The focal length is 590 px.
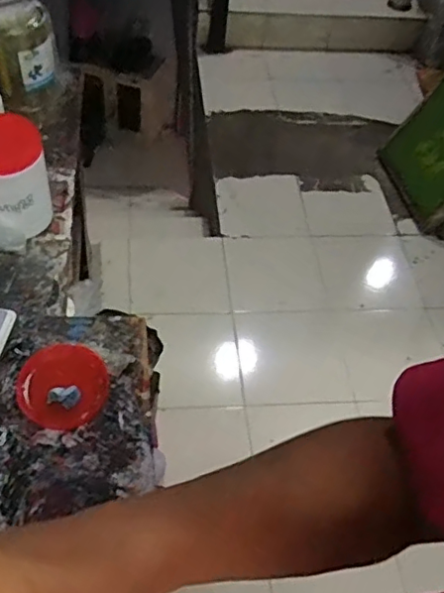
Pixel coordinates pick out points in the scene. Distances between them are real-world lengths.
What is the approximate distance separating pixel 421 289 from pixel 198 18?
5.086 ft

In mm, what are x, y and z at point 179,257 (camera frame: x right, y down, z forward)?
(-136, -124, 1868)

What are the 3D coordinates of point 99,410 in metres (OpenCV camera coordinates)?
(-0.139, 0.129, 0.660)

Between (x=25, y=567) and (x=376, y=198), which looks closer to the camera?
(x=25, y=567)

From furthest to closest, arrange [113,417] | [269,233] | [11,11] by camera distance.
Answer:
[269,233] → [11,11] → [113,417]

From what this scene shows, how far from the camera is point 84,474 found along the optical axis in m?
0.621

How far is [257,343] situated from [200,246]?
380 mm

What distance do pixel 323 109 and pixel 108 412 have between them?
185.1 cm

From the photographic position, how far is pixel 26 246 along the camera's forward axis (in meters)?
0.793

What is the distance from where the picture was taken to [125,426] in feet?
2.156

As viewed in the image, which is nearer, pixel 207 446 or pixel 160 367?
pixel 207 446

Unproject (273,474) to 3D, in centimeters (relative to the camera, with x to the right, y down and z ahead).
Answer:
(2.7, 9.5, 31.3)

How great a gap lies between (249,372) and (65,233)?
108.2cm

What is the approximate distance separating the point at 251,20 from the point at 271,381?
1.460 metres

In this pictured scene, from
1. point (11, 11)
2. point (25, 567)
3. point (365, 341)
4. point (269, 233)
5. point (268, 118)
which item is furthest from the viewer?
point (268, 118)

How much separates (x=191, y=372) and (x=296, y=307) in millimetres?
382

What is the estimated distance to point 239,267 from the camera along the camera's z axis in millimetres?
1854

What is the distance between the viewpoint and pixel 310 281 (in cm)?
183.7

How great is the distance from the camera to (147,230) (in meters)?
1.884

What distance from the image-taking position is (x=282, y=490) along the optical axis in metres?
0.301

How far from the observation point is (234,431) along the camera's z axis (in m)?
1.546

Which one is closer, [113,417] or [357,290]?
[113,417]

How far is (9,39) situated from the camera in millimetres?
881
